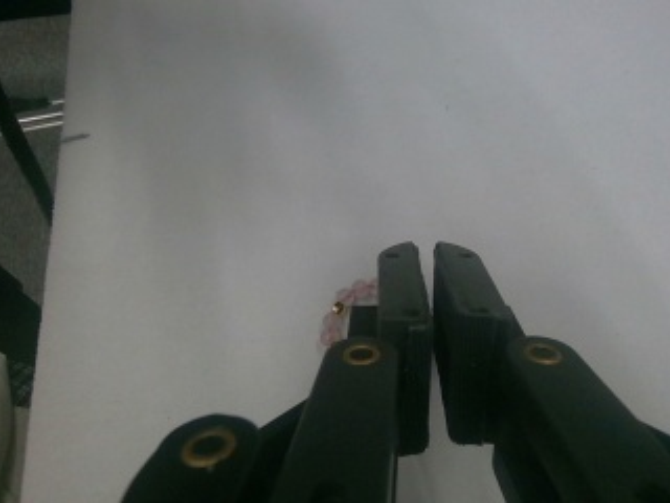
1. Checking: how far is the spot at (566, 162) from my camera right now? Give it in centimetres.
It's 13.8 cm away.
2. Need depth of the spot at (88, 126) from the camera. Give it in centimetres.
About 15.6 cm from the camera.
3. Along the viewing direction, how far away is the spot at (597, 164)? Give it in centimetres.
Its depth is about 13.7 cm.
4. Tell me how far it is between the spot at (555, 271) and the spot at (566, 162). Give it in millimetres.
About 40 mm.
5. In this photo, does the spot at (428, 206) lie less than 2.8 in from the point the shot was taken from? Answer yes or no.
no
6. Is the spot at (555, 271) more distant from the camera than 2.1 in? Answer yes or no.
yes
